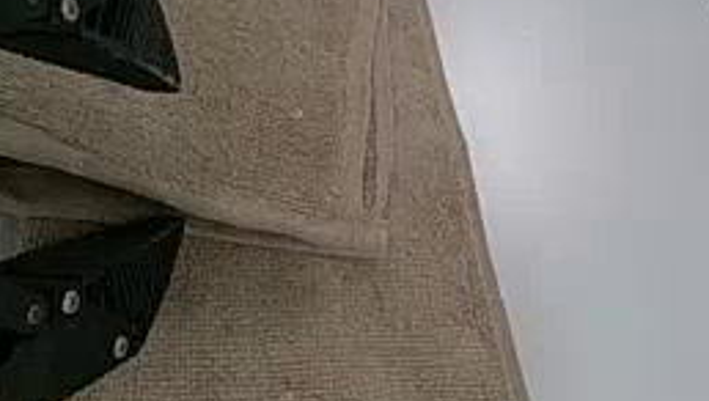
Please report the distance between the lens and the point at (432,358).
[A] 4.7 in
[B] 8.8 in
[B]
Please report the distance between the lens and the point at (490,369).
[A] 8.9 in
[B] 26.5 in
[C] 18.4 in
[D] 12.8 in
[A]
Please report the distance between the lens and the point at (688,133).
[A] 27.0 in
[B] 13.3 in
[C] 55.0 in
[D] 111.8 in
[B]
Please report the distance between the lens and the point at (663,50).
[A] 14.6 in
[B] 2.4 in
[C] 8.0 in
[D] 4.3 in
[A]
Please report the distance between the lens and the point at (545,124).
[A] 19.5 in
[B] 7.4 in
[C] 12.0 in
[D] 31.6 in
[C]
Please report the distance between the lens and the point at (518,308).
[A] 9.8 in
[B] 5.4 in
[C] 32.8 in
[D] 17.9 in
[A]
